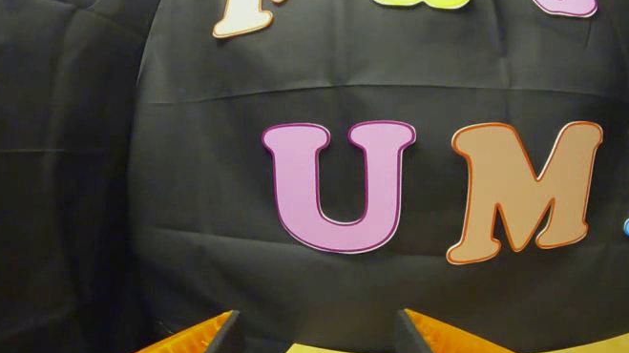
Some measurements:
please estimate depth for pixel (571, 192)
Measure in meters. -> About 0.423 m
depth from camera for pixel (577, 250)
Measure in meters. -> About 0.435 m
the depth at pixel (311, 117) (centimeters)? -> About 56.7 cm
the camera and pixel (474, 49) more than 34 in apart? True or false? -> False
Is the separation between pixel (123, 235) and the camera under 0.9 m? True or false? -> True
